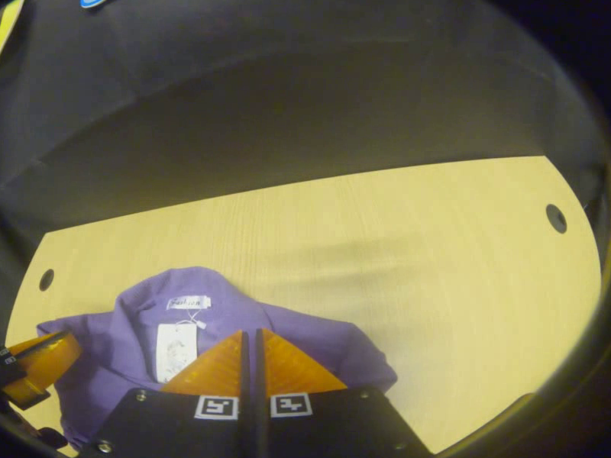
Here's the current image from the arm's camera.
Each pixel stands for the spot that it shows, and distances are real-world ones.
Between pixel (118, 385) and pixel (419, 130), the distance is 50 cm.
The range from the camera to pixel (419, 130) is 28 cm.
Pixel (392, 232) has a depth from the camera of 28 cm.
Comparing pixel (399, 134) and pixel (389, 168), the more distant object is pixel (389, 168).
